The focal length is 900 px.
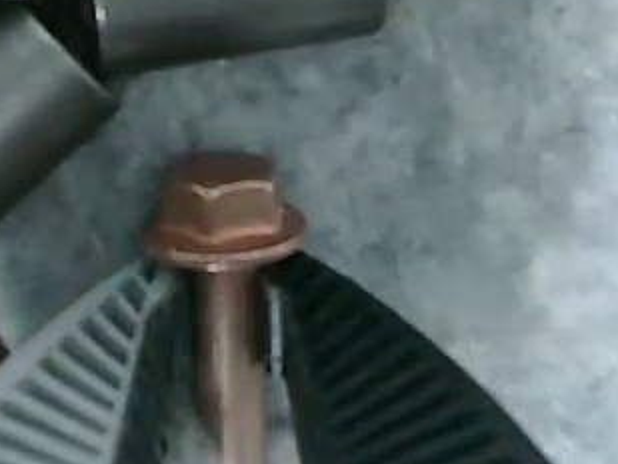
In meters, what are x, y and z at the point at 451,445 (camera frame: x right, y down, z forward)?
(0.014, 0.020, 0.089)

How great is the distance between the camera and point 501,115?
0.395 ft

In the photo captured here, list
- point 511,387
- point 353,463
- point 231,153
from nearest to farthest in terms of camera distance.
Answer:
1. point 353,463
2. point 231,153
3. point 511,387

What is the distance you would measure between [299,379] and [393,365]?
1.1 centimetres

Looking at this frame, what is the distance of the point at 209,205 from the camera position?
0.104 meters

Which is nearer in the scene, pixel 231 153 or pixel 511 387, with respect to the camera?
pixel 231 153

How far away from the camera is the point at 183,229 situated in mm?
107

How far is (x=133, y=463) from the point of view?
0.317ft

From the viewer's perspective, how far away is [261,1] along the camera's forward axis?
97 millimetres

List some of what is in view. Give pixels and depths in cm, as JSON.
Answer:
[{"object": "copper-coloured hex-head bolt", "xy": [225, 221], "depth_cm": 10.6}]

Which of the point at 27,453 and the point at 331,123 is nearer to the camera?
the point at 27,453

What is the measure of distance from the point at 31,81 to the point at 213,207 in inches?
0.98

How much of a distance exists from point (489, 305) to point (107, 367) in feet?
0.181

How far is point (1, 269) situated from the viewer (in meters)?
0.109

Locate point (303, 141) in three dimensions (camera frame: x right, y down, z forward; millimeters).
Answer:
(-1, -12, 115)

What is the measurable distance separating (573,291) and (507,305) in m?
0.010

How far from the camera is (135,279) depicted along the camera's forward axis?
11.0 cm

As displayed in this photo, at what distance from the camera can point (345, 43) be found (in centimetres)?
11.3
